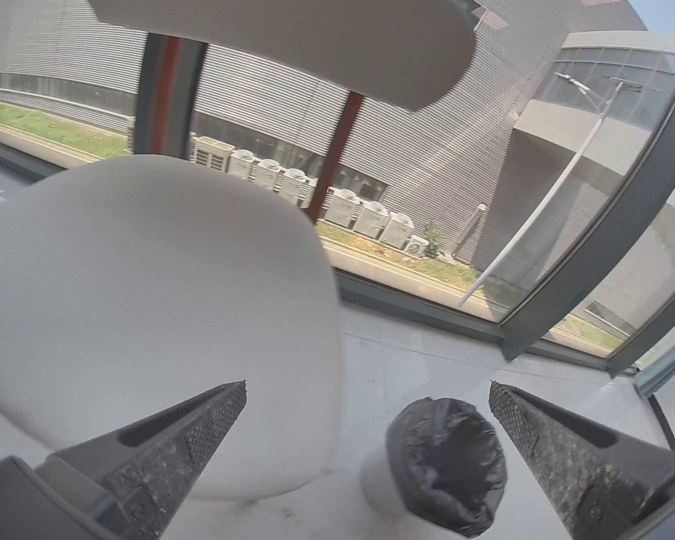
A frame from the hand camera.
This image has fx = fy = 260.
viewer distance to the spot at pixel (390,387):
69.0 cm
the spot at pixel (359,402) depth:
62.4 cm
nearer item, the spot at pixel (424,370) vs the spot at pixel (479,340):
The spot at pixel (424,370)
